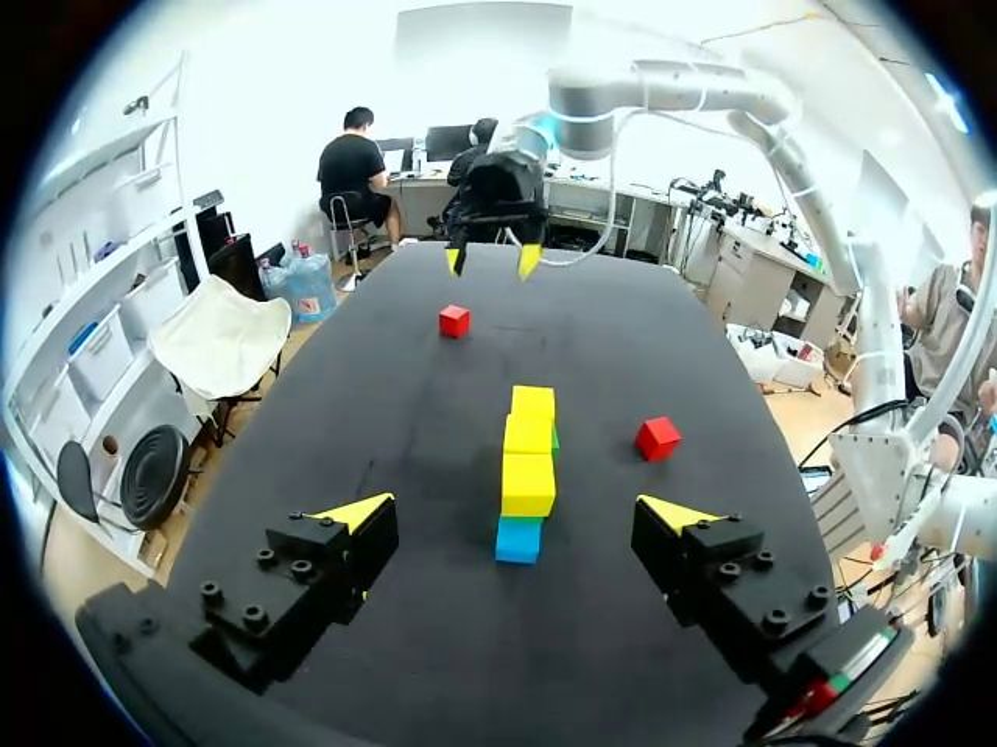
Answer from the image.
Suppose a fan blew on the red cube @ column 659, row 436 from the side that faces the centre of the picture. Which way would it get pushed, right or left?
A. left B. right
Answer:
B
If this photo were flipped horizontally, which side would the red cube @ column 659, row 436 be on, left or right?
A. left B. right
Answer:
A
